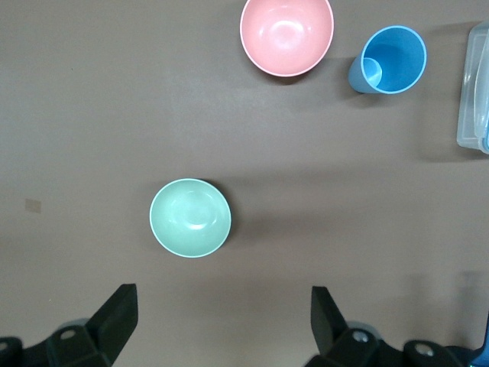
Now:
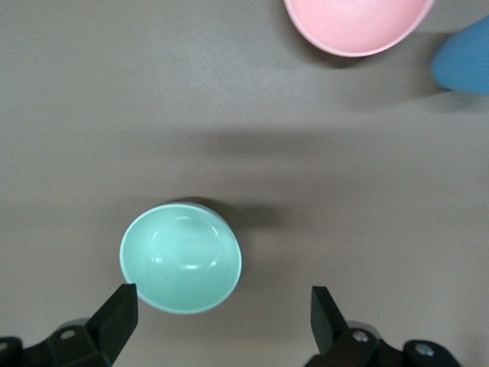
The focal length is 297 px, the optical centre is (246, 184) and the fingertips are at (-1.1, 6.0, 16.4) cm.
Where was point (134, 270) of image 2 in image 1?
[159, 230]
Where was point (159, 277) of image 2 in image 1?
[176, 234]
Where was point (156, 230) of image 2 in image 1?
[173, 200]
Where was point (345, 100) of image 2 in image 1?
[294, 105]
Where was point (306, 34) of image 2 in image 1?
[258, 66]
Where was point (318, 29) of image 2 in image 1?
[267, 62]
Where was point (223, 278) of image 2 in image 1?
[219, 231]
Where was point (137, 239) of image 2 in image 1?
[161, 206]
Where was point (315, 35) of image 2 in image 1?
[265, 66]
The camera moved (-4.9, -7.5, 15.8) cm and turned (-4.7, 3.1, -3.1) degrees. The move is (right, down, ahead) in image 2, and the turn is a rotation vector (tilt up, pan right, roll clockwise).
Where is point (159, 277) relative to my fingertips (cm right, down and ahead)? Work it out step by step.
In image 1: (176, 234)
Lens distortion: small
With the camera's turn undone = (176, 234) rotated by (4.7, -3.1, 3.1) degrees = (158, 205)
Shift in y = 205 - 277 = -72 px
Pixels from centre = 205 - 184 = 21 px
Depth = (focal length * move down - pixels from centre * move ahead) / shift = (297 * (-7.5) - 21 * 15.8) / (-72) = (-2227.5 - 331.8) / (-72) = -2559.3 / (-72) = 35.5 cm
Right of the camera = (x - centre x) * depth / focal length = (159 - 246) * 35.5 / 297 = -10.4 cm
Down from the camera = (y - centre y) * depth / focal length = (277 - 184) * 35.5 / 297 = 11.1 cm
From the fingertips = (right, down, depth) - fingertips = (-10.4, 11.1, 35.5) - (-1.1, 6.0, 16.4) = (-9.3, 5.1, 19.1) cm
If I closed now, would that point be between the fingertips? no
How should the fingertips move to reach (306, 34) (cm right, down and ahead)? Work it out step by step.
In image 1: (258, 66)
Lens distortion: small
With the camera's turn undone = (258, 66) rotated by (4.7, -3.1, 3.1) degrees = (249, 37)
Shift in x = 249 - 306 = -57 px
Pixels from centre = 249 - 246 = 3 px
Depth = (focal length * move right - pixels from centre * move ahead) / shift = (297 * (-4.9) - 3 * 15.8) / (-57) = (-1455.3 - 47.4) / (-57) = -1502.7 / (-57) = 26.4 cm
Right of the camera = (x - centre x) * depth / focal length = (306 - 246) * 26.4 / 297 = 5.3 cm
Down from the camera = (y - centre y) * depth / focal length = (34 - 184) * 26.4 / 297 = -13.3 cm
From the fingertips = (right, down, depth) - fingertips = (5.3, -13.3, 26.4) - (-1.1, 6.0, 16.4) = (6.4, -19.3, 10.0) cm
If I closed now, would that point be between the fingertips? no
